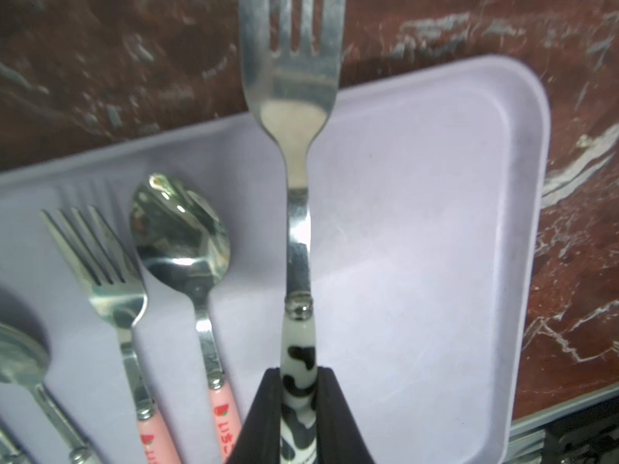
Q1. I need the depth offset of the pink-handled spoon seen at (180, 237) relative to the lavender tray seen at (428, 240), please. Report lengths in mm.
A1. -40 millimetres

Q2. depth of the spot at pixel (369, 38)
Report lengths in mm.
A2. 101 millimetres

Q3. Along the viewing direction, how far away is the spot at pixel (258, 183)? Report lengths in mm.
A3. 107 millimetres

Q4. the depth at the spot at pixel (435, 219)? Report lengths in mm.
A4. 131 millimetres

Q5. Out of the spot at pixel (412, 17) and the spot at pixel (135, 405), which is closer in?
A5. the spot at pixel (412, 17)

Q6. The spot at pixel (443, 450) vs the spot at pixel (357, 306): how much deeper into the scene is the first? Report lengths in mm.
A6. 59 millimetres

